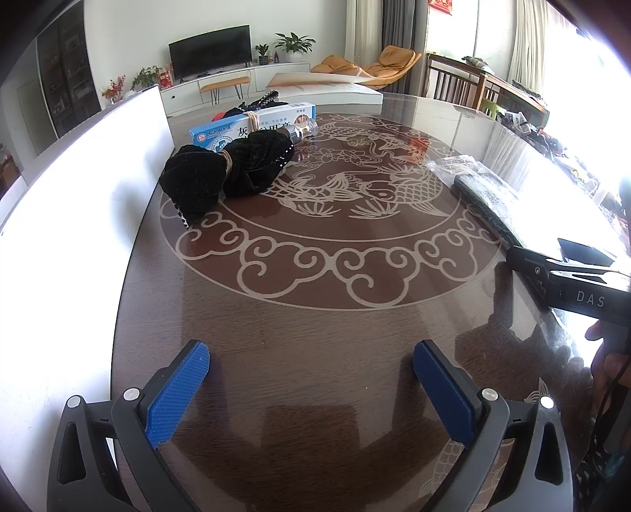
estimated depth of the point at [183, 384] = 8.2 centimeters
estimated depth of the point at [248, 418] = 9.5 centimeters
the point at [346, 234] camera depth = 16.0 centimeters
3D dist the point at [248, 418] to the point at [292, 441] = 2.3 centimeters
Euclidean distance the point at [346, 234] to the point at [505, 353] = 13.2 centimeters
the point at [215, 412] to the point at [195, 335] straight line = 4.3 centimeters
distance from camera to the point at [505, 353] = 10.7 centimeters
the point at [215, 412]-to-point at [195, 335] depth gap = 2.3 centimeters
